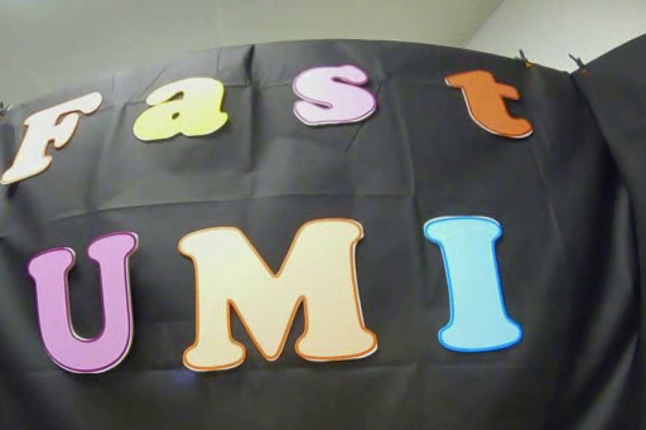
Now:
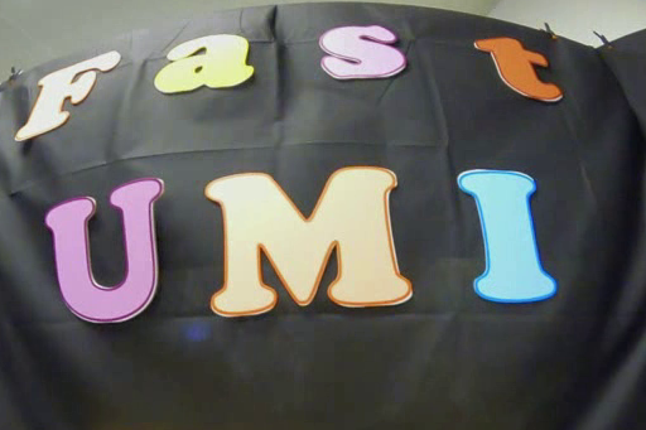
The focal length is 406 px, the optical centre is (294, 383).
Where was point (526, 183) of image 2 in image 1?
[492, 227]
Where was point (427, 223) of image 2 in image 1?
[393, 274]
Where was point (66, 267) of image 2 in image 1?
[47, 317]
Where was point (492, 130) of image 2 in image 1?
[459, 174]
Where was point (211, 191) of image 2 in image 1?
[184, 245]
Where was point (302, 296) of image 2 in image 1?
[270, 352]
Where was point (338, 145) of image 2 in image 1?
[307, 197]
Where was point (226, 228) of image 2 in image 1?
[197, 284]
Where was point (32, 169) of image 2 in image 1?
[16, 215]
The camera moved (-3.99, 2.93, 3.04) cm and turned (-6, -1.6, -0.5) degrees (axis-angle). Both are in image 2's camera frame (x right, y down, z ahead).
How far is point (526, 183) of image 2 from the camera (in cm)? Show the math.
Same point in image 1: (492, 227)
Lens distortion: too large to triangulate
Depth ~ 66.5 cm
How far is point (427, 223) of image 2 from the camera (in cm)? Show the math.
Same point in image 1: (393, 274)
Lens distortion: too large to triangulate
Depth ~ 71.5 cm
